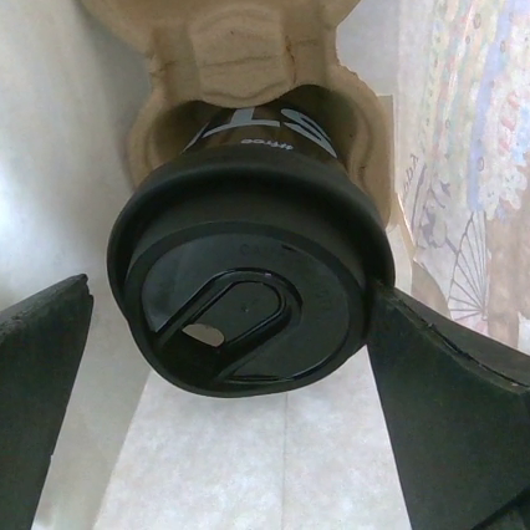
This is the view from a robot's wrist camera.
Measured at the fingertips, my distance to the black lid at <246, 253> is 2.3 cm.
